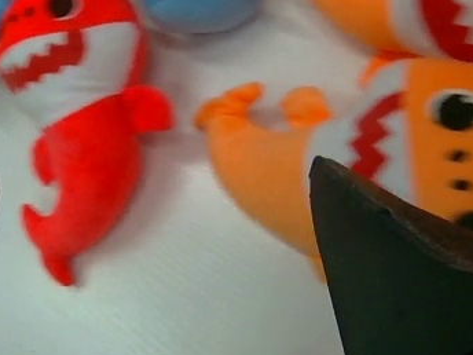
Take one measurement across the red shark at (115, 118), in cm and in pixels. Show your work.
Actual span ≈ 9.0 cm
Edges: (41, 132), (171, 109)
Apparent span = √((171 - 41)² + (132 - 109)²) = 132 px
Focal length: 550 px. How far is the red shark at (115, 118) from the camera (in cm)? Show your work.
Depth = focal length × actual span / apparent span = 550 × 9.0 / 132 = 37.5 cm
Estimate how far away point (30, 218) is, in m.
0.40
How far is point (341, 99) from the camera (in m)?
0.37
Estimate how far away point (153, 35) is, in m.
0.45
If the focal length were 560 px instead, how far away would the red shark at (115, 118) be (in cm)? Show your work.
Depth = focal length × actual span / apparent span = 560 × 9.0 / 132 = 38.2 cm
